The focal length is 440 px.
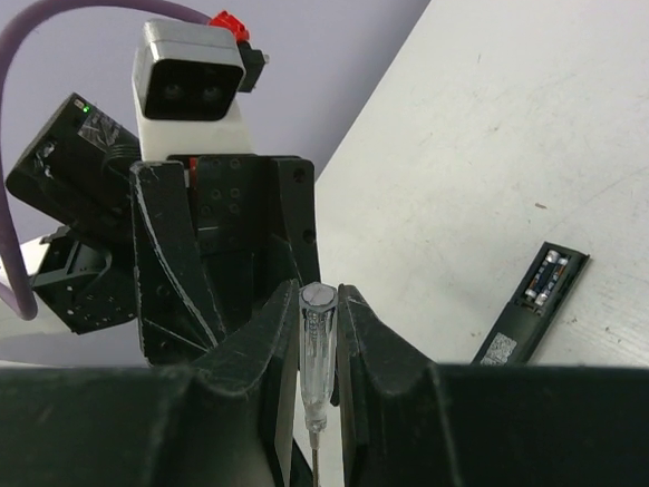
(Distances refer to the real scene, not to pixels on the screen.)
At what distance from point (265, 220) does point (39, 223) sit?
528mm

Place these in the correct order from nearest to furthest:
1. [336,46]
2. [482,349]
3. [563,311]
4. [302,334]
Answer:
[302,334], [563,311], [482,349], [336,46]

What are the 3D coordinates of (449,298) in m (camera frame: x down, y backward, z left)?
(0.053, -0.424, -0.122)

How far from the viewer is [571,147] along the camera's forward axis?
398 mm

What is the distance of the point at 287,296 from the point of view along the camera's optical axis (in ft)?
0.426

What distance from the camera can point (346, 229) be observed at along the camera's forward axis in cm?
60.4

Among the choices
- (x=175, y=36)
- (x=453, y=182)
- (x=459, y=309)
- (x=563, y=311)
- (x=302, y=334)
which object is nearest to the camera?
(x=302, y=334)

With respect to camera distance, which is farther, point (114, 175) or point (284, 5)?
point (284, 5)

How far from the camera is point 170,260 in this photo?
18.7 centimetres

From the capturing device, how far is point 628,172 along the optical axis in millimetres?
349

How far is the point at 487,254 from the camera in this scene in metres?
0.414

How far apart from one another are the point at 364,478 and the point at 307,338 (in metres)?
0.077

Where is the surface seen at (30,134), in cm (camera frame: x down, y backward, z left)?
(-14.6, -58.1, 39.2)

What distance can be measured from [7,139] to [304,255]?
555 millimetres

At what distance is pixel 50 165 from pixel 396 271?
13.88 inches

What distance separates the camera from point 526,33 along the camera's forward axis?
1.664 ft

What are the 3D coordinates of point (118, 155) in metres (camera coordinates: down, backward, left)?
(-0.052, -0.257, 0.121)

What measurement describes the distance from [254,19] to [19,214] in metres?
0.440

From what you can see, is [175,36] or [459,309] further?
[459,309]

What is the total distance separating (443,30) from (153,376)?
0.719 metres

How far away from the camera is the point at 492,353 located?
1.149ft

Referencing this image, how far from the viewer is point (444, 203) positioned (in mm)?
487
